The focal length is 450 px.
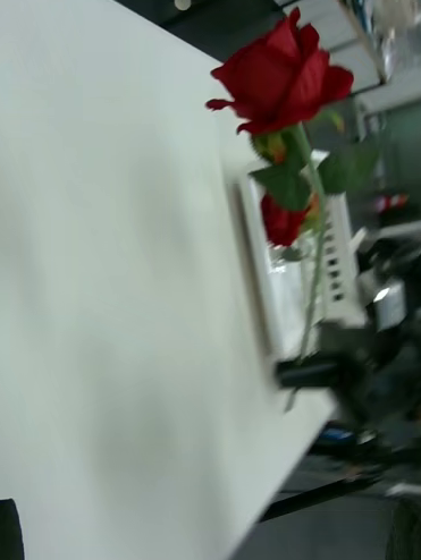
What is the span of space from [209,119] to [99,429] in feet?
1.587

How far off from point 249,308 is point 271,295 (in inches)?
1.68

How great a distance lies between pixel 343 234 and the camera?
2.948 ft

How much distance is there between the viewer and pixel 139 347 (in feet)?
1.601

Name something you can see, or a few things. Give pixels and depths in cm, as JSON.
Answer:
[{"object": "bloom", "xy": [279, 76], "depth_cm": 29.4}]

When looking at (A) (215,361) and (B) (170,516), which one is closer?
(B) (170,516)

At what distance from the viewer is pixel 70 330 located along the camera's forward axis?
41.2cm

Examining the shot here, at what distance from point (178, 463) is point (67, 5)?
1.697 ft

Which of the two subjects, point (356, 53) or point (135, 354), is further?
point (356, 53)

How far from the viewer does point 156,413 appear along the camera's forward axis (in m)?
0.498

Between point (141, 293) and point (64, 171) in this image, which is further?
point (141, 293)

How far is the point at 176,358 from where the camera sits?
54.4 centimetres

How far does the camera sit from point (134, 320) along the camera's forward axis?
0.488 m

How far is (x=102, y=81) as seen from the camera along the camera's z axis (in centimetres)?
49.2

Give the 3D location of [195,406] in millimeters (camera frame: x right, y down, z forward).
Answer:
(-19, 162, 564)

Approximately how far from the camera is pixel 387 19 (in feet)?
8.016

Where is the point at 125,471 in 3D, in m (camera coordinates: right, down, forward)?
(-0.087, 0.196, 0.448)
